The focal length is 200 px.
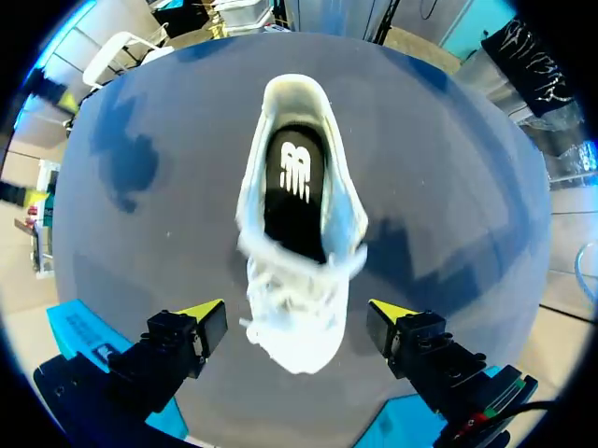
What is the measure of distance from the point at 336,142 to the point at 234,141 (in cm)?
15.3

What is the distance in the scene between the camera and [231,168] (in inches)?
9.10

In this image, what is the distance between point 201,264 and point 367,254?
0.209 meters

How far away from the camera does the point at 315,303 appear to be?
0.144 m

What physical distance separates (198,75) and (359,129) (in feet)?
0.954

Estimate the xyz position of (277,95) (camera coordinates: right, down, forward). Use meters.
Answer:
(-0.014, -0.097, 0.120)

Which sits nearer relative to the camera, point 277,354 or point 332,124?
point 332,124

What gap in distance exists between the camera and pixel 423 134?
221 mm

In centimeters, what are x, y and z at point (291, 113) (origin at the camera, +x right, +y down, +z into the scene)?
(-0.5, -9.3, 14.1)

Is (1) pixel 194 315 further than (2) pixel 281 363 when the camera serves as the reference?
No

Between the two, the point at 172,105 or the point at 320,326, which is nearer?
the point at 320,326

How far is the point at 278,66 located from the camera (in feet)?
0.755

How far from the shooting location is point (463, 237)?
8.58 inches

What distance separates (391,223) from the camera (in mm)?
223

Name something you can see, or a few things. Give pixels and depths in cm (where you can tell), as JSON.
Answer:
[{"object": "white shoe", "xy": [299, 234]}, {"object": "black insole", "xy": [294, 182], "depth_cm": 18.7}]

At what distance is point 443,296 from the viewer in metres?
0.218

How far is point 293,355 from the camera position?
0.170 meters

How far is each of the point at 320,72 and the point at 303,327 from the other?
32.9 centimetres
